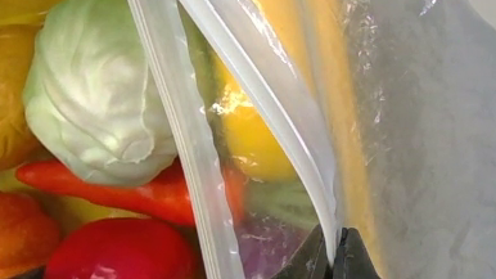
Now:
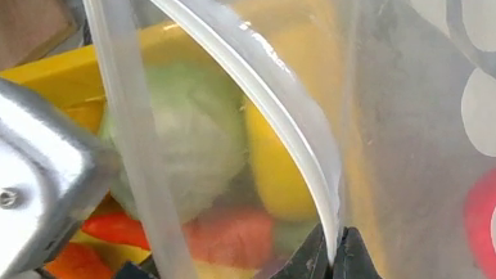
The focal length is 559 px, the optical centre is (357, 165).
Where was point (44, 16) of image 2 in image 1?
out of view
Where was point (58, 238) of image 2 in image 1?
moved
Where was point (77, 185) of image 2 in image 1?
moved
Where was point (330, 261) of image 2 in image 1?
on the gripper
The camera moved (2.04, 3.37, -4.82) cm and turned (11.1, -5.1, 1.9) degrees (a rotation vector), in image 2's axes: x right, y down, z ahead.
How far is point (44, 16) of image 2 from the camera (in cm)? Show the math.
Same point in image 1: out of view, so can't triangulate
Depth by eye ≈ 41.3 cm
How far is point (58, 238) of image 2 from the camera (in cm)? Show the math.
Same point in image 1: it moved, so can't triangulate
Depth by eye ≈ 15.1 cm
